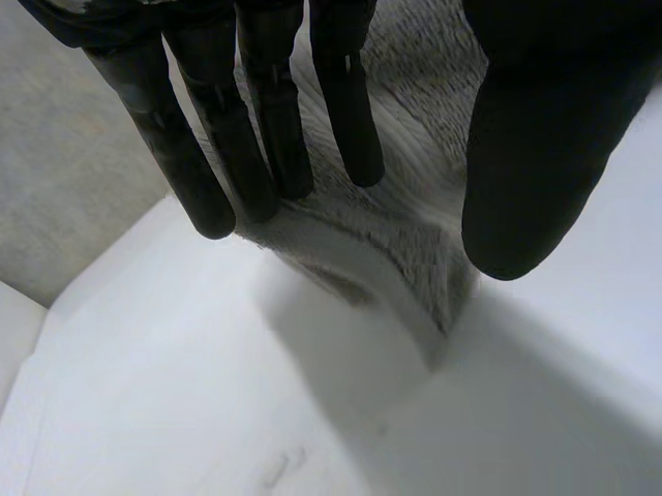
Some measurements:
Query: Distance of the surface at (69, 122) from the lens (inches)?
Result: about 22.5 inches
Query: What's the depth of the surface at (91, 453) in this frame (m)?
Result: about 0.270 metres
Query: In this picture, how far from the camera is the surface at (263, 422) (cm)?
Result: about 20.1 centimetres
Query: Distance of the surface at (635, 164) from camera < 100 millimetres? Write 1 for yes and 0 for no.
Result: 0
